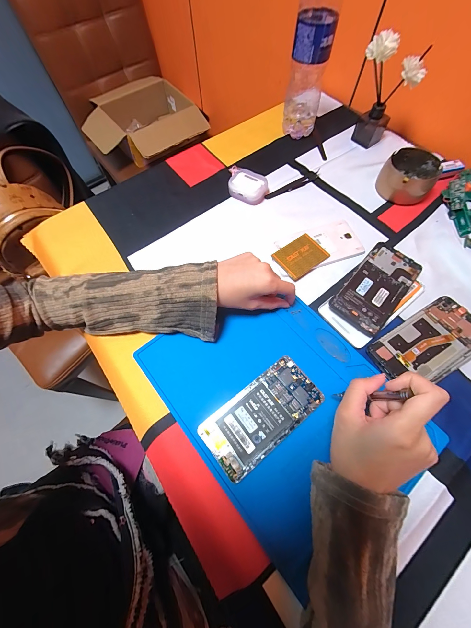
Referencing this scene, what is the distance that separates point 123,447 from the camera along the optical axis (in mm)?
455

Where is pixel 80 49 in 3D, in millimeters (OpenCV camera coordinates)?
(-551, -937, 886)

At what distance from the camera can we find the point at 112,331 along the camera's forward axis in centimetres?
33.4

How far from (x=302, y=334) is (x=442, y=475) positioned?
0.209 m

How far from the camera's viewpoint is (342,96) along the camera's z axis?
561 millimetres

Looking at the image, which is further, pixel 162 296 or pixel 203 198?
pixel 203 198

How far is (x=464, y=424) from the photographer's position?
28.9 centimetres

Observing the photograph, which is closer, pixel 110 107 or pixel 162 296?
pixel 162 296

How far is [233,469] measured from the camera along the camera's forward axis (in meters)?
0.270

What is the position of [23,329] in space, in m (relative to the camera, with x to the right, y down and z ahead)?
(-0.261, 0.019, 0.308)

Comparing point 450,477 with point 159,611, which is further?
point 159,611

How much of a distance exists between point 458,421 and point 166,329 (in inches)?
14.52

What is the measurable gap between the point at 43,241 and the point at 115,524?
46.1cm

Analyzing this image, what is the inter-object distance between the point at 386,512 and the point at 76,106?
1.443 meters

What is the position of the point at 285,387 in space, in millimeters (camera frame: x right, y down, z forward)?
(62, 90, 305)

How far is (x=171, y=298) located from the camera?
30.2 cm

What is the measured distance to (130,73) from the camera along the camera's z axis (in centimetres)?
101.7

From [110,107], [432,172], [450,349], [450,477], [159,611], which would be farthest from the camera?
[110,107]

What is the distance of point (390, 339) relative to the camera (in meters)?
0.328

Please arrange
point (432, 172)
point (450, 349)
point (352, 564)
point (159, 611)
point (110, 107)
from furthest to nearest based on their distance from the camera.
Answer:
point (110, 107) > point (432, 172) > point (159, 611) > point (450, 349) > point (352, 564)

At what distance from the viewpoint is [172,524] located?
42.9 centimetres

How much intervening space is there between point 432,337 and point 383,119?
428 millimetres

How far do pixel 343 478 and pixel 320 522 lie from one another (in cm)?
4.9
